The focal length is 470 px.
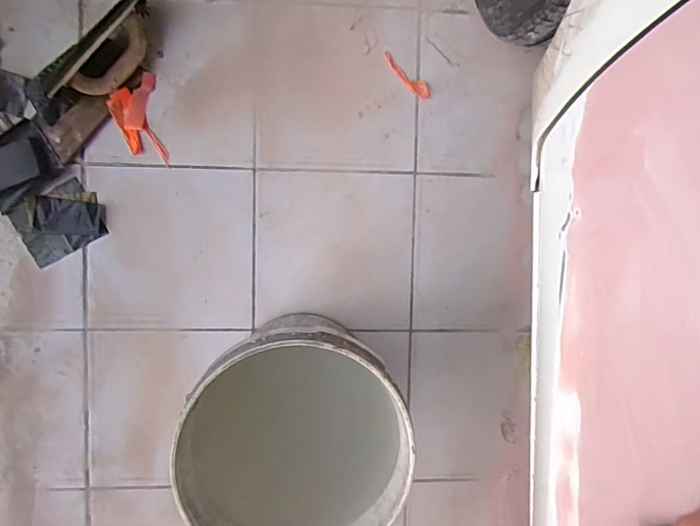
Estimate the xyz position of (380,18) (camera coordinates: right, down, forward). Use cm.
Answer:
(5.7, -46.4, 89.5)

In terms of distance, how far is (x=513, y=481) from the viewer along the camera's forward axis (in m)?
0.976

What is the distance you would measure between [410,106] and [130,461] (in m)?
0.863

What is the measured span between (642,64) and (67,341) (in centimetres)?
94.1

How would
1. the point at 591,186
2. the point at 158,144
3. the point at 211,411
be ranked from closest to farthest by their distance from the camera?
1. the point at 591,186
2. the point at 211,411
3. the point at 158,144

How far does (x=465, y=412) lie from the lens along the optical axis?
96.5 cm

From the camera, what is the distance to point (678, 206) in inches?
13.95

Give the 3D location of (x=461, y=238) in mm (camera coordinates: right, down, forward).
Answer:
(223, -49, 940)

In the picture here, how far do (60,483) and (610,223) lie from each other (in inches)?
40.46

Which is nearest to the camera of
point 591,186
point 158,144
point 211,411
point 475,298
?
point 591,186

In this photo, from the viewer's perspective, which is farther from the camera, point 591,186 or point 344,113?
point 344,113

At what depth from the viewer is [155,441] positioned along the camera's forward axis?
0.907 metres

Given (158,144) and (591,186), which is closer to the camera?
(591,186)

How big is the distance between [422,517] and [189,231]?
0.744 metres

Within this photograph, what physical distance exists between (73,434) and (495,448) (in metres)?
0.824

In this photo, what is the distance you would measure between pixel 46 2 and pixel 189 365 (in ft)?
2.253

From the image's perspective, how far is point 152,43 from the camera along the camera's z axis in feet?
2.755

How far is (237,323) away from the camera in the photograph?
2.957 ft

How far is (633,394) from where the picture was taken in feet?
1.319

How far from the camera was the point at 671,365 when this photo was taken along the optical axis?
14.00 inches

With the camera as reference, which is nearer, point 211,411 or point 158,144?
point 211,411

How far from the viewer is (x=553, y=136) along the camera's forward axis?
577 mm

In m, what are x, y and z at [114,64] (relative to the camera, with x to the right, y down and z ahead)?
(-0.401, -0.338, 0.803)
